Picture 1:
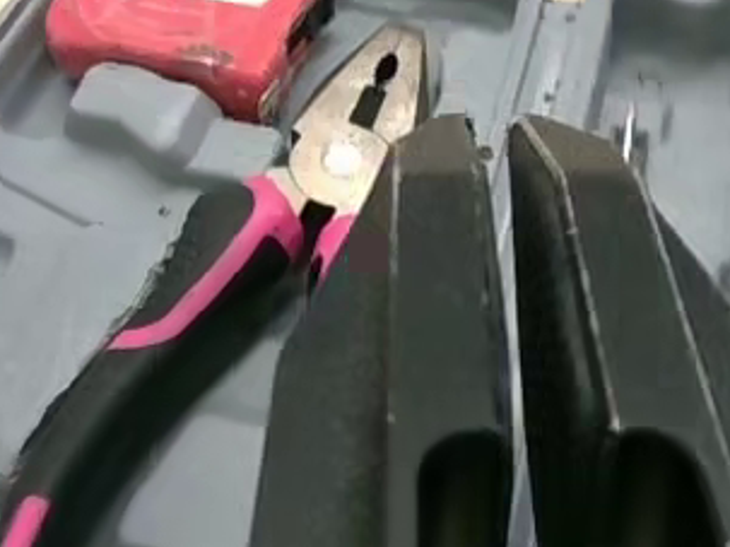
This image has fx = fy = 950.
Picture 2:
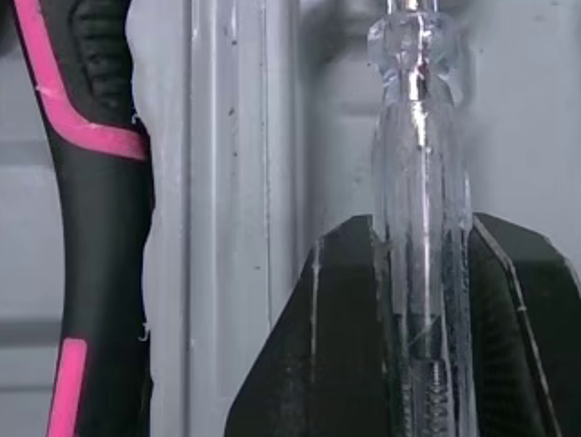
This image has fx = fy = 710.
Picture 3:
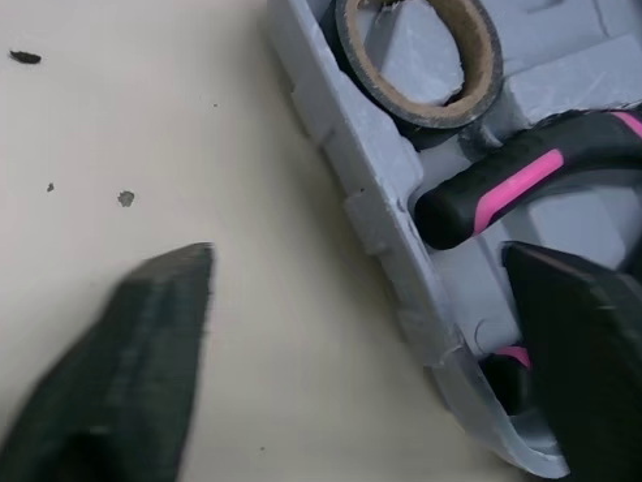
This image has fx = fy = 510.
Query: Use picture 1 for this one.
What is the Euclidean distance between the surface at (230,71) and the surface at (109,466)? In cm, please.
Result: 8.5 centimetres
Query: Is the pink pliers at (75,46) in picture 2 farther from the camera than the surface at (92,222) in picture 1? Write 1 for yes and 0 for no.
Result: 0
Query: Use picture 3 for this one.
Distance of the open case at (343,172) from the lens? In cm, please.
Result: 10.4 centimetres
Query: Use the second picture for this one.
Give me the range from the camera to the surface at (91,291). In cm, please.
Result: 10.6 centimetres
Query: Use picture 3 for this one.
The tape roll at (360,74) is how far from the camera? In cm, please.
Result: 10.1 centimetres
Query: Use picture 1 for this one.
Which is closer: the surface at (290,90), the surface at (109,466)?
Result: the surface at (109,466)
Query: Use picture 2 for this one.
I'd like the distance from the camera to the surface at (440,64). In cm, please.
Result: 10.1 centimetres
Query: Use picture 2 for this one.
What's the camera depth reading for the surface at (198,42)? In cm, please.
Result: 10.5 centimetres
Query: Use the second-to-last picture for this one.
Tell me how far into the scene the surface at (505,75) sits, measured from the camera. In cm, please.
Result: 11.6 centimetres
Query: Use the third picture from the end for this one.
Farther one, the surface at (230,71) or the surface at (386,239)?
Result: the surface at (230,71)
